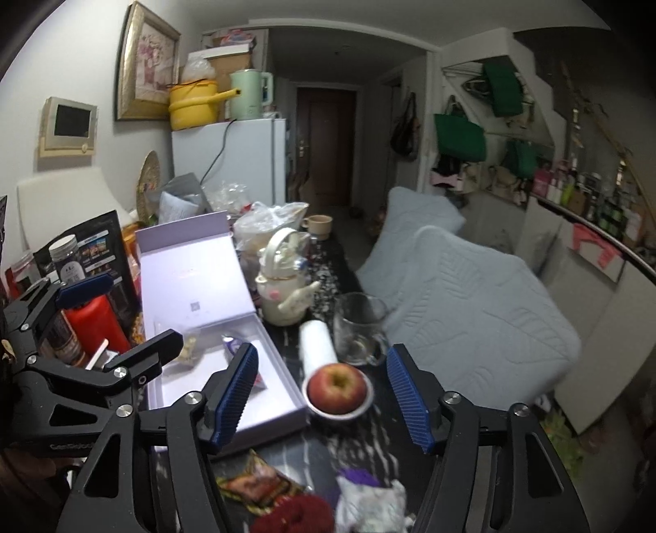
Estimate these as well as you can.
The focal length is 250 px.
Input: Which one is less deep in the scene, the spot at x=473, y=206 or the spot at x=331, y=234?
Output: It looks like the spot at x=331, y=234 is nearer.
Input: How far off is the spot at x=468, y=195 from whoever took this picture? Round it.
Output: It's roughly 6 feet from the lens.
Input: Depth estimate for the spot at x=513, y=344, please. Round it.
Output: 1 foot from the camera.
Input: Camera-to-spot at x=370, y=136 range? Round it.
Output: It's 10 feet away.
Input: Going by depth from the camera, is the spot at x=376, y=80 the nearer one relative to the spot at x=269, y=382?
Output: No
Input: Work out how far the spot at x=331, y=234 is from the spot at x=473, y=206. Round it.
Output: Around 6 feet.
